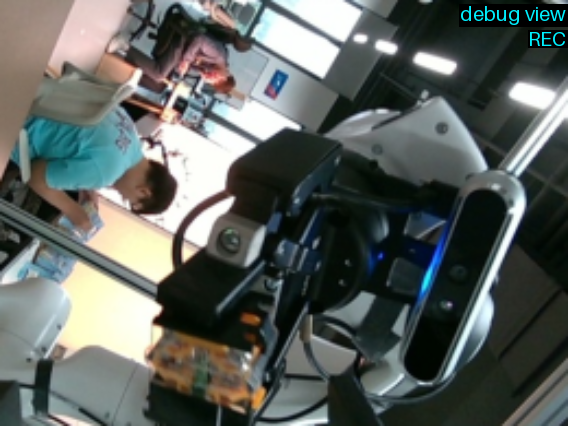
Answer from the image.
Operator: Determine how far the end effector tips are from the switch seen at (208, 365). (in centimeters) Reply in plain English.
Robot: The separation between the fingertips and the switch seen at (208, 365) measures 12.6 cm.
